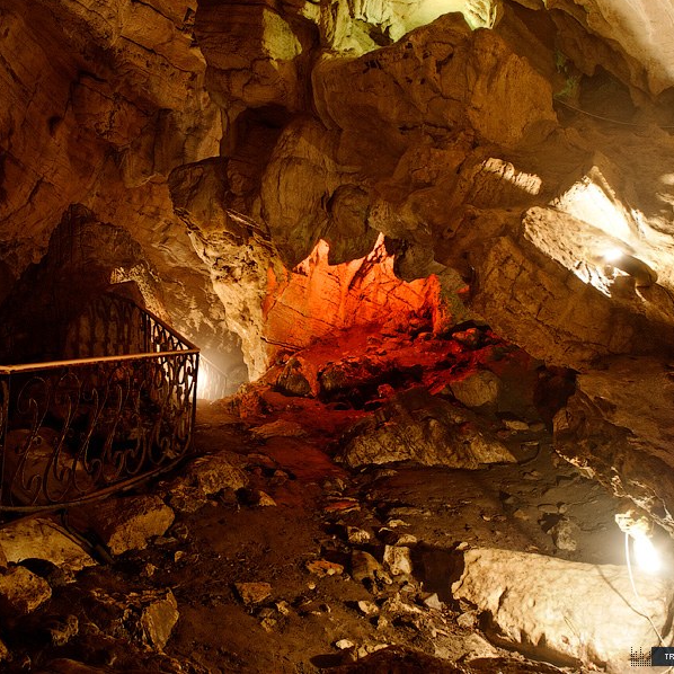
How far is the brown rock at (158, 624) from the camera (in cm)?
342.6
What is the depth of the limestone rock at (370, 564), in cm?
437.5
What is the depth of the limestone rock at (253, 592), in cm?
400.8
